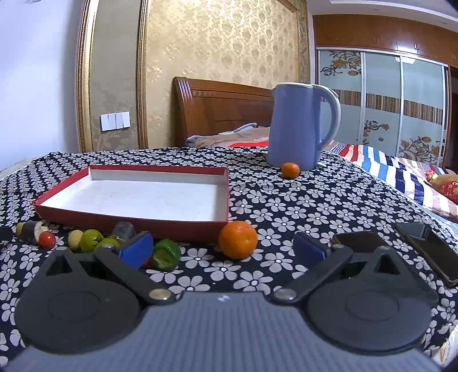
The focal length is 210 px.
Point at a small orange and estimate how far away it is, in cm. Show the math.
Pixel: (290, 169)
Edges: (281, 170), (300, 170)
Span in the image = 300 − 281 = 19 px
True span ≈ 4.5 cm
Distance from the camera = focal length × true span ÷ span in the image = 210 × 4.5 ÷ 19 = 49.7 cm
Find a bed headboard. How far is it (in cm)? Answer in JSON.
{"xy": [210, 107], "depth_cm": 146.7}
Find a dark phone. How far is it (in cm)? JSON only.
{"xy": [363, 242], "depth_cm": 23.2}
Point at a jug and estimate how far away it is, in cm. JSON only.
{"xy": [294, 137], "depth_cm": 52.8}
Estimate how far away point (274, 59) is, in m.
2.072
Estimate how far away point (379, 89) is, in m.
2.444
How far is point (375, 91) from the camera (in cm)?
250.8
